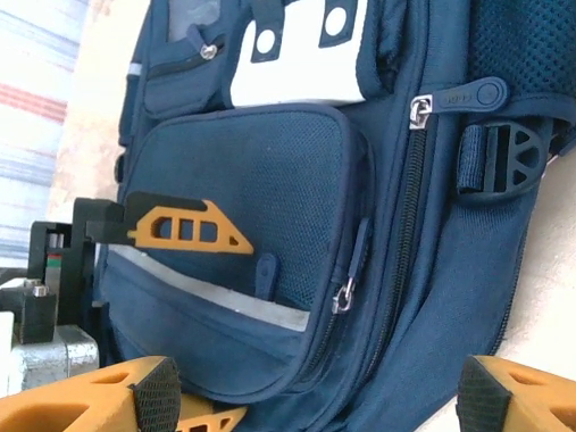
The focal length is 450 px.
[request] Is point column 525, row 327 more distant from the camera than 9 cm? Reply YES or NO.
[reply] YES
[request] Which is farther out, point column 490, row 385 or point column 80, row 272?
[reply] point column 80, row 272
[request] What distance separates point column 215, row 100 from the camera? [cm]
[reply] 30.6
